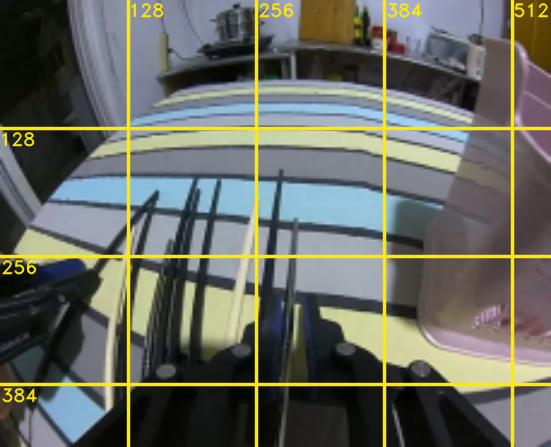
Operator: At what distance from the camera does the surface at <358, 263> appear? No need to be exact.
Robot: 140 millimetres
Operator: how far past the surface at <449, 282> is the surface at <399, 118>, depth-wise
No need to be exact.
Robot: 200 millimetres
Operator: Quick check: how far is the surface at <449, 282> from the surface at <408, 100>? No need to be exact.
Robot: 403 millimetres
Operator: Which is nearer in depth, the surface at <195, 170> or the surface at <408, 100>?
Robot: the surface at <195, 170>
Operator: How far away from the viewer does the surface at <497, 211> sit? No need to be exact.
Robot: 58 millimetres
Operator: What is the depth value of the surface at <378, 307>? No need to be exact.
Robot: 119 millimetres
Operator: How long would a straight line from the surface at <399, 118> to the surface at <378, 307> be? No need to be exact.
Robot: 286 millimetres
